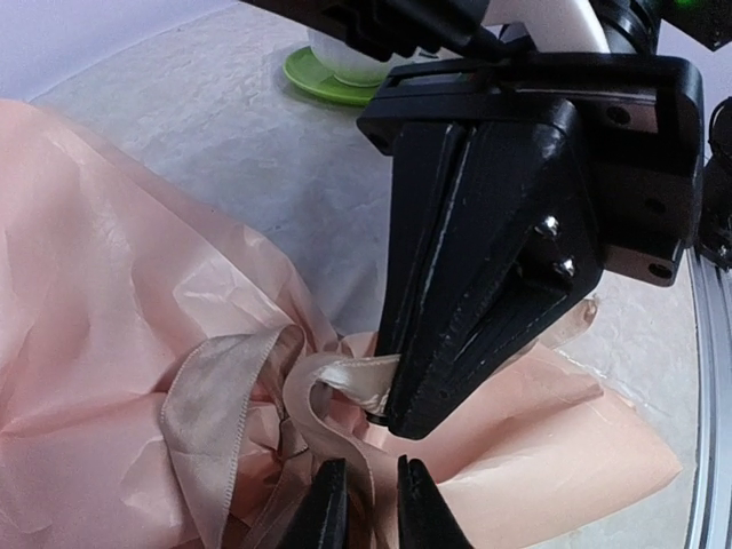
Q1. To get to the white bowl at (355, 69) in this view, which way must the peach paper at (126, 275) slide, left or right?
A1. right

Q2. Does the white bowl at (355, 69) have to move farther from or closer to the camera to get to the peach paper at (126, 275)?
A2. closer

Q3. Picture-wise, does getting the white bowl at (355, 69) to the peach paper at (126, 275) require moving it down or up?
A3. down

